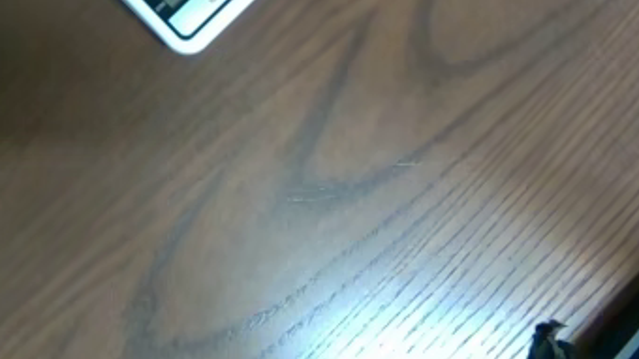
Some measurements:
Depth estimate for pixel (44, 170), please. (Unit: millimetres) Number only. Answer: 289
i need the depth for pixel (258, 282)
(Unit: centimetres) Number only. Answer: 31.1
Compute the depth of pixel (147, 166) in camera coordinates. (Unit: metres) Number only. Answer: 0.300
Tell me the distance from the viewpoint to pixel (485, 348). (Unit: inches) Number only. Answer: 13.2
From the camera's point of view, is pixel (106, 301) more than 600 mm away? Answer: no
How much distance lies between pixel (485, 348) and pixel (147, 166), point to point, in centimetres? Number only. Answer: 19.9
